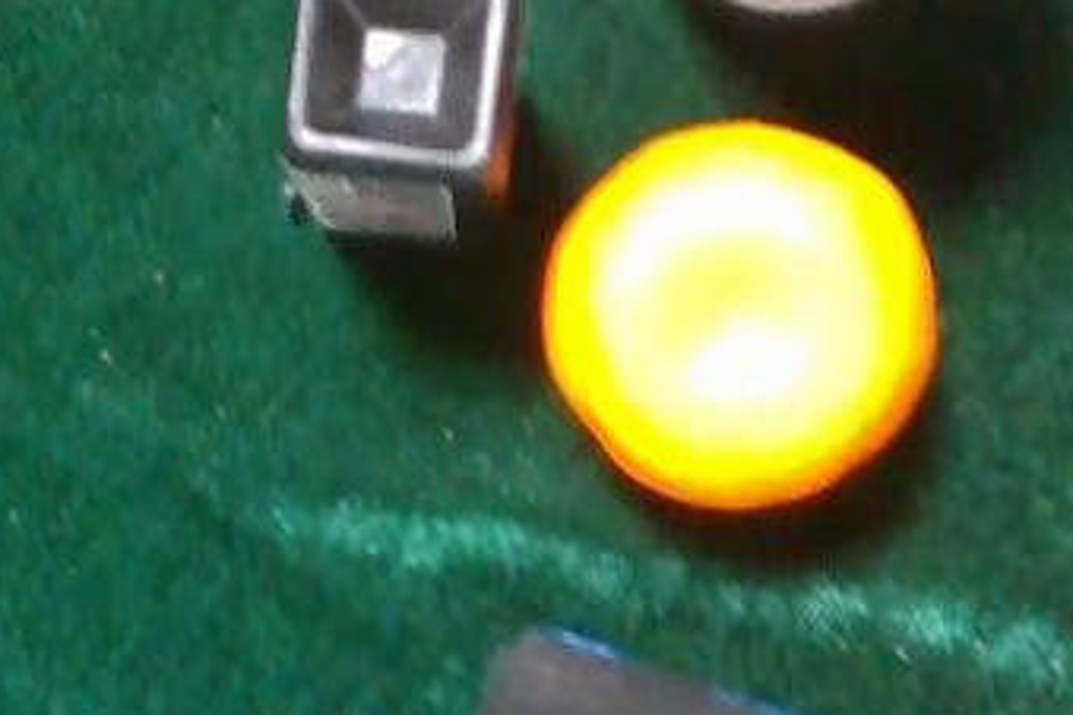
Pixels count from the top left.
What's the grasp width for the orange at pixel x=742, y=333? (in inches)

Maybe 2.9 in.

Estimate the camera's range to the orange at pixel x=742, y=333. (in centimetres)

Maybe 35.5 cm.

